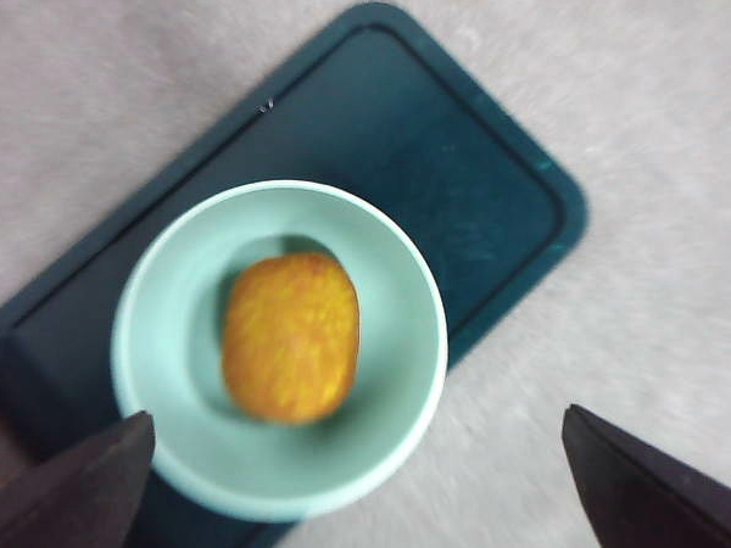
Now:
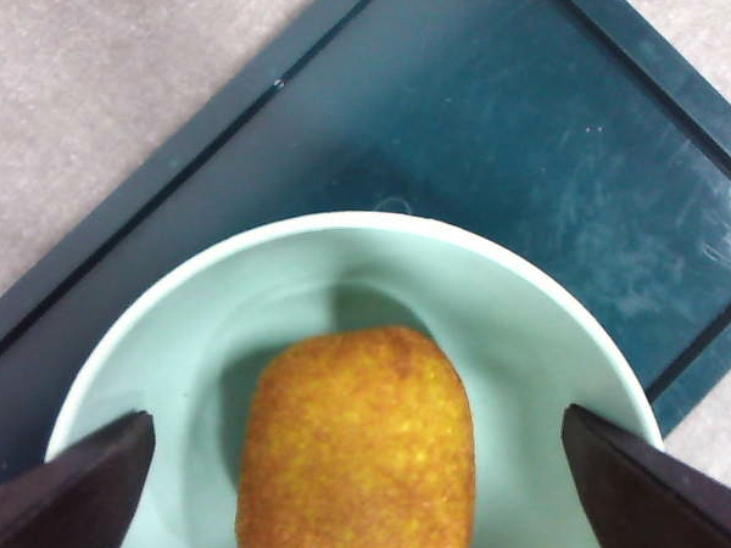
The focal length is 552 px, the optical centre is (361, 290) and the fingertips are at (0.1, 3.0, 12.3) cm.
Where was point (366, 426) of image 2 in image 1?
[292, 298]
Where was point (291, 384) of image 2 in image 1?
[253, 277]
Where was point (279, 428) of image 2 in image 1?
[245, 299]
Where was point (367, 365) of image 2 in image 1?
[295, 268]
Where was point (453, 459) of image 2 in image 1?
[341, 319]
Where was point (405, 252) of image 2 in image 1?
[326, 211]
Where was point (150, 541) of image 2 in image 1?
[170, 371]
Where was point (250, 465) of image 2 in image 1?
[228, 323]
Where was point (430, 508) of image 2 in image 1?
[327, 343]
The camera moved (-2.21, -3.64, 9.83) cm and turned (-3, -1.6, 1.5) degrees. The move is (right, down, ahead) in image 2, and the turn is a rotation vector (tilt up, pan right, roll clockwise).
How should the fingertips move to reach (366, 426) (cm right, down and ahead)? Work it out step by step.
In image 1: (292, 298)
Lens distortion: small
Corrected for the turn = (292, 298) rotated by (3, 1.6, -1.5) degrees = (307, 271)
Shift in y = 271 - 426 = -155 px
Pixels from centre = 271 - 290 = -19 px
Depth = (focal length * move down - pixels from centre * move ahead) / shift = (552 * (-3.64) - (-19) * 9.83) / (-155) = (-2009.28 - (-186.77)) / (-155) = -1822.51 / (-155) = 11.8 cm
Right of the camera = (x - centre x) * depth / focal length = (366 - 361) * 11.8 / 552 = 0.1 cm
Down from the camera = (y - centre y) * depth / focal length = (426 - 290) * 11.8 / 552 = 2.9 cm
From the fingertips = (right, down, depth) - fingertips = (0.1, 2.9, 11.8) - (0.1, 3.0, 12.3) = (0.0, -0.1, -0.5) cm
Would the fingertips close on that exact spot? yes
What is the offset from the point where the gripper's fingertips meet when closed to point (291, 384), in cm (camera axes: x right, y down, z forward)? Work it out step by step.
In image 1: (253, 277)
Lens distortion: small
Corrected for the turn = (253, 277) rotated by (3, 1.6, -1.5) degrees = (268, 251)
Shift in y = 251 - 384 = -133 px
Pixels from centre = 251 - 290 = -39 px
Depth = (focal length * move down - pixels from centre * move ahead) / shift = (552 * (-3.64) - (-39) * 9.83) / (-133) = (-2009.28 - (-383.37)) / (-133) = -1625.91 / (-133) = 12.2 cm
Right of the camera = (x - centre x) * depth / focal length = (291 - 361) * 12.2 / 552 = -1.5 cm
Down from the camera = (y - centre y) * depth / focal length = (384 - 290) * 12.2 / 552 = 2.1 cm
From the fingertips = (right, down, depth) - fingertips = (-1.5, 2.1, 12.2) - (0.1, 3.0, 12.3) = (-1.6, -0.9, -0.1) cm
Would the fingertips close on that exact spot? yes
